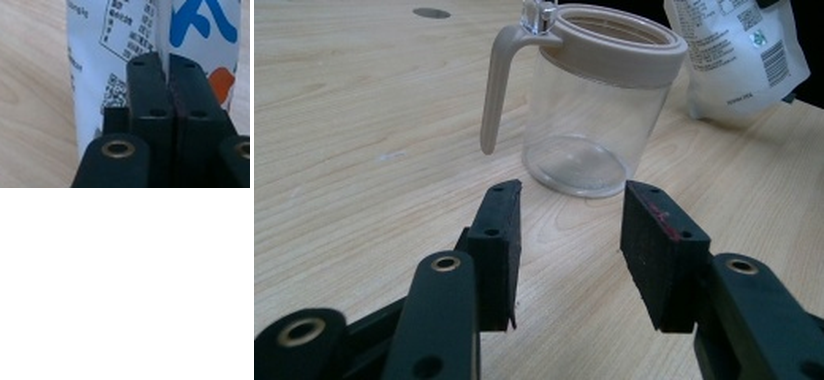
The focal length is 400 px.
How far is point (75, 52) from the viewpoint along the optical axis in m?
0.147

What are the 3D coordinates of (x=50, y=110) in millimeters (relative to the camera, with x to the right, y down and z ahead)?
(-41, 9, 221)

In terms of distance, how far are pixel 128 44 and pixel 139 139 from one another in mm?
67

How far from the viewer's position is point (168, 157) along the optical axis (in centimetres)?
8.2

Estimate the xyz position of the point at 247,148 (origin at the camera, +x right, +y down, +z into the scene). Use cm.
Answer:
(2.3, 1.0, 7.5)

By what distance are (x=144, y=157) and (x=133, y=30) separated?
7.1 cm

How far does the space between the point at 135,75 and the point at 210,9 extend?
3.6cm

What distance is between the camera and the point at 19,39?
0.773 ft

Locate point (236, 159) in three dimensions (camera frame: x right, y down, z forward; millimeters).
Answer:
(20, 12, 71)

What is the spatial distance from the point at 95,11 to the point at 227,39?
46 mm

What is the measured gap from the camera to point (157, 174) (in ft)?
0.267

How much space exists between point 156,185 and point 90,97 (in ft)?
0.243

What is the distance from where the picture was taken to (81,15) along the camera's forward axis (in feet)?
0.461

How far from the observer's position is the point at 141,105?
8.4 cm

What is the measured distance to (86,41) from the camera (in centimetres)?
14.2

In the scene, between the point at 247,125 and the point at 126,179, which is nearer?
the point at 126,179

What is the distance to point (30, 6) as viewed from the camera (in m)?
0.242

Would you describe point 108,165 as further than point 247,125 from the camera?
No

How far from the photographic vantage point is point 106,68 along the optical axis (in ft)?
0.469
